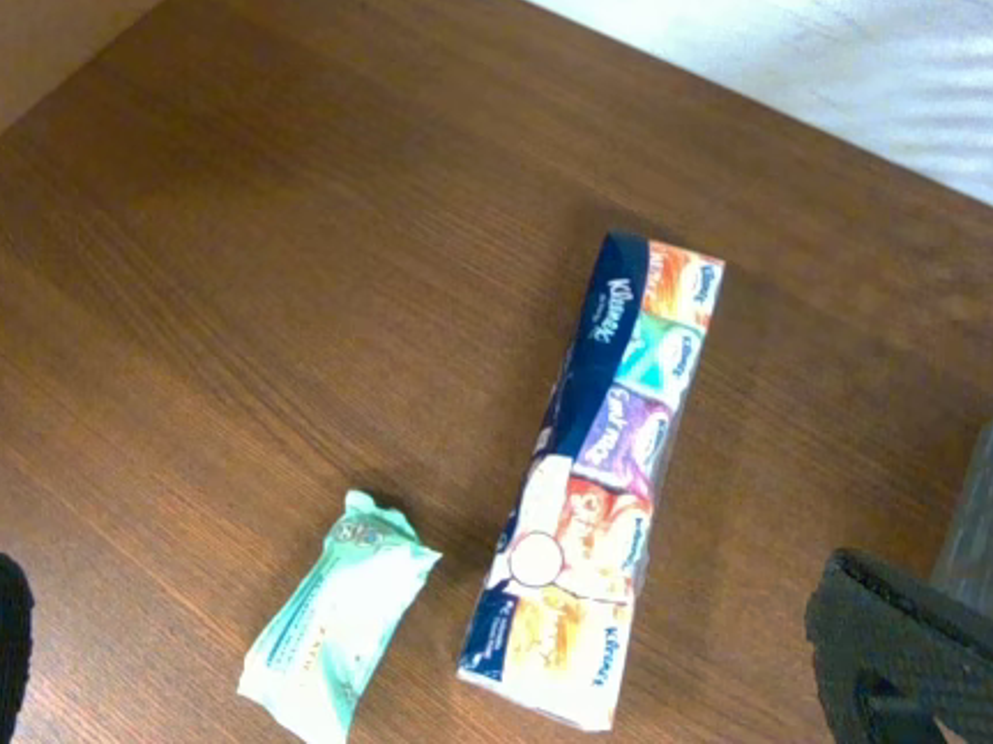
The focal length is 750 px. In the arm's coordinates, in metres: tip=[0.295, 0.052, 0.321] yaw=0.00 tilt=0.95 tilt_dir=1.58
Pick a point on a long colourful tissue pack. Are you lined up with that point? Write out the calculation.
Long colourful tissue pack: at (547, 643)
Where the gripper would land if it went straight down: (450, 701)
Offset right in the image ≈ 0.045 m
Offset up in the image ≈ 0.022 m
Image right, in the arm's axes = (cos(yaw), sin(yaw)) = (cos(0.00), sin(0.00)) = (1.000, 0.000)
Image up, in the arm's axes = (-sin(yaw), cos(yaw)) = (0.000, 1.000)
Move = offset right × image right + offset up × image up = 0.045 × (1.000, 0.000) + 0.022 × (0.000, 1.000) = (0.045, 0.022) m
Target = tip + move = (0.295, 0.052) + (0.045, 0.022) = (0.340, 0.074) m
Distance to move = √(0.045² + 0.022²) = 0.050 m
Lined up (within 0.02 m)? 0.050 ≥ 0.02, so no
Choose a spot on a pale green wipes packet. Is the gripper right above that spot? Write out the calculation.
Pale green wipes packet: at (316, 650)
Where the gripper would land if it went straight down: (450, 701)
Offset right in the image ≈ -0.067 m
Offset up in the image ≈ 0.021 m
Image right, in the arm's axes = (cos(yaw), sin(yaw)) = (cos(0.00), sin(0.00)) = (1.000, 0.000)
Image up, in the arm's axes = (-sin(yaw), cos(yaw)) = (0.000, 1.000)
Move = offset right × image right + offset up × image up = -0.067 × (1.000, 0.000) + 0.021 × (0.000, 1.000) = (-0.067, 0.021) m
Target = tip + move = (0.295, 0.052) + (-0.067, 0.021) = (0.228, 0.073) m
Distance to move = √((-0.067)² + 0.021²) = 0.070 m
Lined up (within 0.02 m)? 0.070 ≥ 0.02, so no
